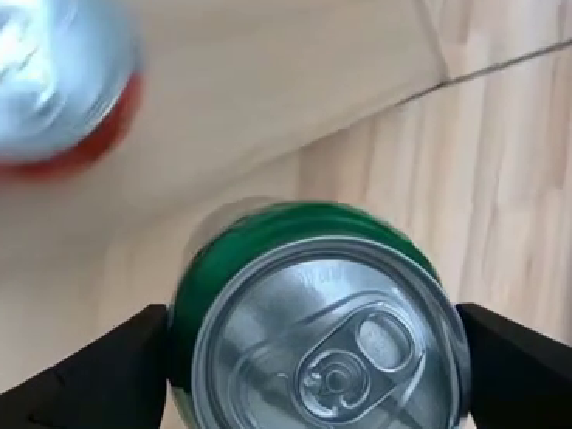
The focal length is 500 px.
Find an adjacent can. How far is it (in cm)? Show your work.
Location: (318, 375)
Opposite edges: (171, 356), (467, 356)
Apparent size = 467 - 171 = 296 px
Physical size ~ 5.5 cm
Distance from the camera = focal length * physical size / apparent size = 500 * 5.5 / 296 = 9.3 cm
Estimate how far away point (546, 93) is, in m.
0.41
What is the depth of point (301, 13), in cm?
27.9
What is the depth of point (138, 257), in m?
0.29
